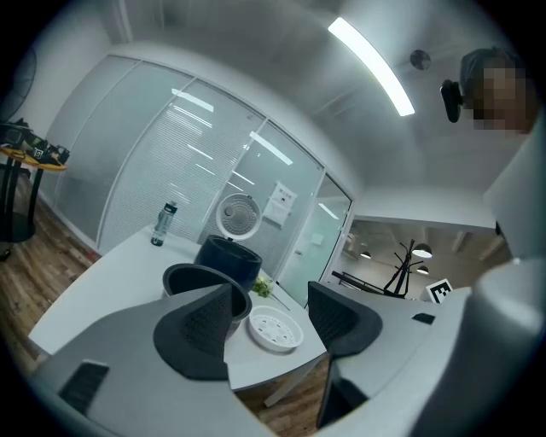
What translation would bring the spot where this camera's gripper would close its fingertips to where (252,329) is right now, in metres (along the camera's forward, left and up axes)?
(0.239, 0.070, -0.311)

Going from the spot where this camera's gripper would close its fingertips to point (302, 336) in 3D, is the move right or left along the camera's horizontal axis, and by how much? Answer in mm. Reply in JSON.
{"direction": "right", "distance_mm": 110}

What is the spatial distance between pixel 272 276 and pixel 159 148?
6.536ft

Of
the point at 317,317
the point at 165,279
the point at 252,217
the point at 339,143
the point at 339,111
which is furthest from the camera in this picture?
the point at 339,143

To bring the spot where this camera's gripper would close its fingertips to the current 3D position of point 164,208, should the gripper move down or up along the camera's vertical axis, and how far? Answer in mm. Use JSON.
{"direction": "up", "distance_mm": 114}

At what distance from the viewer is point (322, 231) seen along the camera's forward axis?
2421 mm

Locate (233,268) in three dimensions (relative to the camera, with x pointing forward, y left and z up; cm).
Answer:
(43.6, 13.5, -17.4)

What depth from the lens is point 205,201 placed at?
4.008 ft

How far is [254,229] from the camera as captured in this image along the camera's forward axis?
2.497 feet

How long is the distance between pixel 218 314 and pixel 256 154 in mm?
1557

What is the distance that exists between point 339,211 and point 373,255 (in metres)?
3.963

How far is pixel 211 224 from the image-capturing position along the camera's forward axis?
1.267 metres

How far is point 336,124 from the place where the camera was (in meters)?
1.695

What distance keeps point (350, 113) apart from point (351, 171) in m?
0.997

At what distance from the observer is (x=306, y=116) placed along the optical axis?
1.596 meters

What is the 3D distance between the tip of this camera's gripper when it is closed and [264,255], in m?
1.514

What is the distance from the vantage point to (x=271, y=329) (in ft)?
1.345

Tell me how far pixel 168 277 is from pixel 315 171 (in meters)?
1.929

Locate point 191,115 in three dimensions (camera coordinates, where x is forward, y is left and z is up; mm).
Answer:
(1037, 859, 1131)

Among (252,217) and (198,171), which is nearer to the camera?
(252,217)

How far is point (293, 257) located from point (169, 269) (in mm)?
2706

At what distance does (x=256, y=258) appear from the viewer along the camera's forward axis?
608mm

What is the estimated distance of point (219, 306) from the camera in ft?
0.226

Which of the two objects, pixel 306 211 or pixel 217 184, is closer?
pixel 217 184

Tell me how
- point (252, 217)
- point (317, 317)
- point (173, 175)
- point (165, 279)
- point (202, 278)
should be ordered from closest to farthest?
point (317, 317), point (165, 279), point (202, 278), point (252, 217), point (173, 175)

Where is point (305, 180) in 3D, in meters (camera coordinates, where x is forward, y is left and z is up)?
(1.695, -0.476, 0.542)

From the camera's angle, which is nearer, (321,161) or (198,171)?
(198,171)
